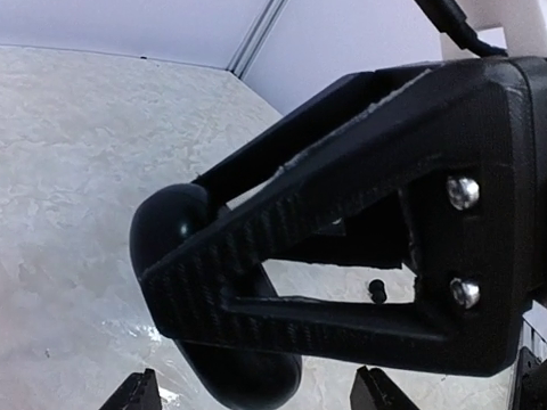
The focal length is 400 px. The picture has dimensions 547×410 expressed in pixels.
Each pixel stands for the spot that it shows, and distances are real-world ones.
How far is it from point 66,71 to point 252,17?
45.0cm

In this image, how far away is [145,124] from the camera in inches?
17.16

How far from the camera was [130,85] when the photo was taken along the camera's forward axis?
1.627ft

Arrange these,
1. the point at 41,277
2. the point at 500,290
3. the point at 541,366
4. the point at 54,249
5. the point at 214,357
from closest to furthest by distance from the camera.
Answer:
the point at 500,290, the point at 214,357, the point at 41,277, the point at 54,249, the point at 541,366

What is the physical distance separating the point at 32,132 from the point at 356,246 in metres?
0.32

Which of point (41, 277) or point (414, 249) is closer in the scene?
point (414, 249)

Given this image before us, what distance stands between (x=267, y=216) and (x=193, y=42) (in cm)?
71.3

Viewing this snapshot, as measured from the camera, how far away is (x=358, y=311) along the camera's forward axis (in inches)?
3.09

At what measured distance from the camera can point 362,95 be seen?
4.63 inches

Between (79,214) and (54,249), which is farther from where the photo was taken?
(79,214)

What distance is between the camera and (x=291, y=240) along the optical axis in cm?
7.4

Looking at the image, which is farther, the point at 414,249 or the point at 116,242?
the point at 116,242

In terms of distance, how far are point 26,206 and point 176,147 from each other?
0.20 metres

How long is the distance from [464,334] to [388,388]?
0.073ft

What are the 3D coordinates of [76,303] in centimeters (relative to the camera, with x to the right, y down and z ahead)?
(-12.0, 6.2, 22.4)

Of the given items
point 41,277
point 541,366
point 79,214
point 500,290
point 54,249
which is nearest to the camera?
point 500,290

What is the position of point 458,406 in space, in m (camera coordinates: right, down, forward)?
(0.182, 0.196, 0.333)

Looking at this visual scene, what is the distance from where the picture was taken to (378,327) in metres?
0.07

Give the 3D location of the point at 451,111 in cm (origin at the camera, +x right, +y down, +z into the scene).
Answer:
(3.0, -1.5, 6.2)

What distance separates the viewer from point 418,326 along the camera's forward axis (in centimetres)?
7.6

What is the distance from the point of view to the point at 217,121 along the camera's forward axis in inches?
21.67

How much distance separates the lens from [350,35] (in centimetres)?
70.0
